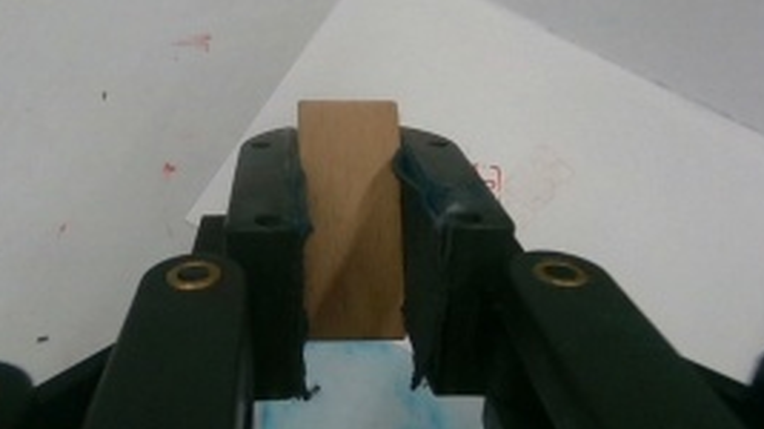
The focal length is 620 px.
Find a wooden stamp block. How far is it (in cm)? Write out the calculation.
Pixel: (350, 215)
Edges: (348, 100), (354, 334)
Span in pixels = sqrt((354 - 348)^2 + (334 - 100)^2) = 234 px
Real span: about 3.9 cm
Distance from the camera = focal length * real span / span in pixels = 620 * 3.9 / 234 = 10.3 cm
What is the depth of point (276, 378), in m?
0.09
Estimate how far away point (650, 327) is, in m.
0.07
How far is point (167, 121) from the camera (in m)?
0.18
